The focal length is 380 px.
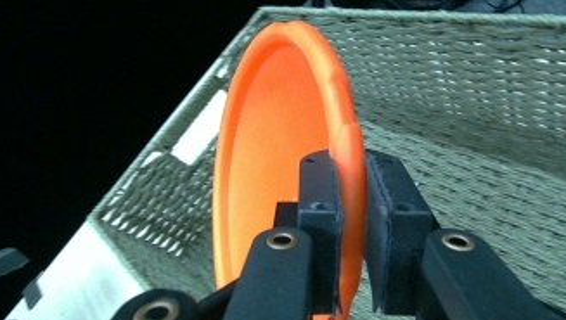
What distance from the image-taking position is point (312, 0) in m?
1.326

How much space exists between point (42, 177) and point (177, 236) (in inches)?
28.61

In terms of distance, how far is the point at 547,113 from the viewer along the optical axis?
25.0cm

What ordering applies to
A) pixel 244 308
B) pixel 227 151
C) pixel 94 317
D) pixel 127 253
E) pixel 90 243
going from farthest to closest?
pixel 90 243 > pixel 94 317 > pixel 127 253 > pixel 227 151 > pixel 244 308

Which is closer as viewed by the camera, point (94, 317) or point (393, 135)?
point (393, 135)

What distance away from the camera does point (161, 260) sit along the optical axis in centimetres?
34.9

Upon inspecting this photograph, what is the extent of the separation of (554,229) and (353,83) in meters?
0.222

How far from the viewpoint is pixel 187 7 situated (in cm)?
105.9

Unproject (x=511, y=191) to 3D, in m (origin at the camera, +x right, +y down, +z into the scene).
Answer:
(0.170, 0.023, 0.269)

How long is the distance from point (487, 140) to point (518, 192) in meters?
0.052

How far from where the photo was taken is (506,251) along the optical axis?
25.1 cm

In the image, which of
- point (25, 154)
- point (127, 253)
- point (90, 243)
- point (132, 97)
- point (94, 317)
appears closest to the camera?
point (127, 253)

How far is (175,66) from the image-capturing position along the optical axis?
1080 millimetres

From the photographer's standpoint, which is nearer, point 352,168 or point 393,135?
point 352,168

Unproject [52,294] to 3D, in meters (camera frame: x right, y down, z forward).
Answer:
(-0.302, 0.177, 0.518)

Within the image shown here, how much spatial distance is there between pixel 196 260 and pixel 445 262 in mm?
365

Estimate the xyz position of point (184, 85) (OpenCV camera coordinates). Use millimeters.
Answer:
(-285, -217, 1111)

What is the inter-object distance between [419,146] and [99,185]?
3.083 ft

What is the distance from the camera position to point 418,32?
0.860 feet

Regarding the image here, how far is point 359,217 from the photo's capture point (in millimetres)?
88

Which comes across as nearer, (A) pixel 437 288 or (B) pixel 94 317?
(A) pixel 437 288

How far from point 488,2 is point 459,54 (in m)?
1.369

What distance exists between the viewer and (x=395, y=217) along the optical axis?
0.072 meters
